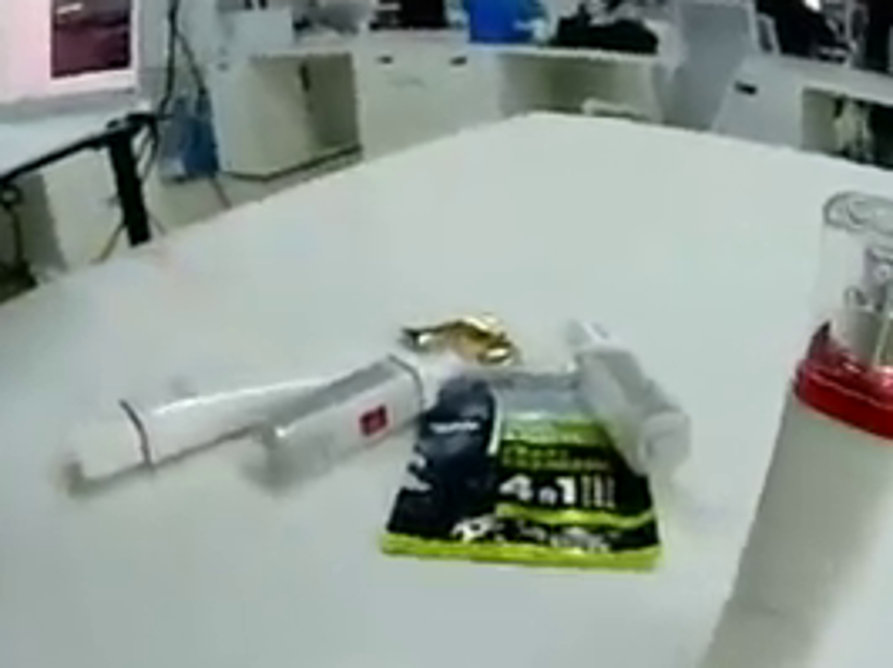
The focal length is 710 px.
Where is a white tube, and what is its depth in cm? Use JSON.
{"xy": [149, 434], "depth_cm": 35.2}
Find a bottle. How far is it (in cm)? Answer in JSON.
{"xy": [867, 377], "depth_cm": 13.7}
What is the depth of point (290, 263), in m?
0.61
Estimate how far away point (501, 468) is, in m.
0.33
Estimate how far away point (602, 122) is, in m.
1.10
